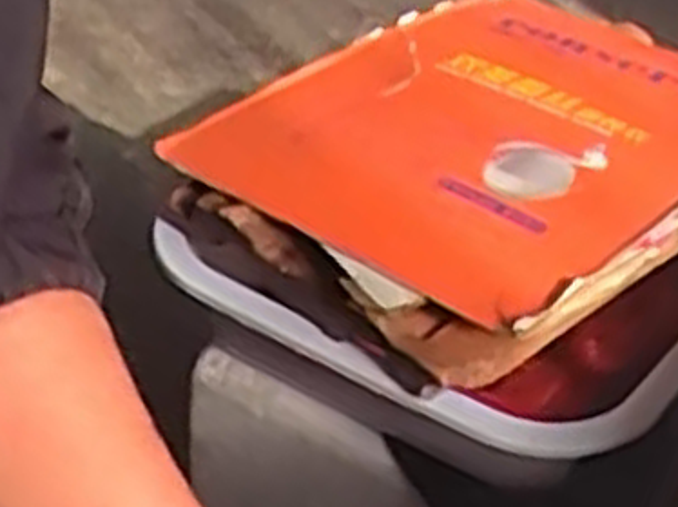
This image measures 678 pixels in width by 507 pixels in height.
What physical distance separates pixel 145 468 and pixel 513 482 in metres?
0.312

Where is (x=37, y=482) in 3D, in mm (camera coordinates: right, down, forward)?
(-79, 60, 343)

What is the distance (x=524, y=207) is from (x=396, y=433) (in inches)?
5.34

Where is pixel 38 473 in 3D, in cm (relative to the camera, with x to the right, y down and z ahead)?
(-7.9, 5.8, 34.4)

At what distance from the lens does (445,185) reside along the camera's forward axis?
2.138 feet

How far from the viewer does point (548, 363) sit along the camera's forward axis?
690mm

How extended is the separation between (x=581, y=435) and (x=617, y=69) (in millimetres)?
287

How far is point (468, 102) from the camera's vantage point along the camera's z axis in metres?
0.736

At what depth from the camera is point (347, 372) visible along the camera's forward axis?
616 mm

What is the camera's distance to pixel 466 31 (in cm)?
83.3

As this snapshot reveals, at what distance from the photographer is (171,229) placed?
2.214 ft

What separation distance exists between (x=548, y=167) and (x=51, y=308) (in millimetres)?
362

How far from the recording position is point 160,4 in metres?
1.956

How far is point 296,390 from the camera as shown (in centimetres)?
70.4

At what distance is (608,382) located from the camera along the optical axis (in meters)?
0.680

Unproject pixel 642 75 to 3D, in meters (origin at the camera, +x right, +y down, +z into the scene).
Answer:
(0.181, -0.106, 0.768)

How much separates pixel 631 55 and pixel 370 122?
17.9 cm

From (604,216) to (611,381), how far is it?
93 mm
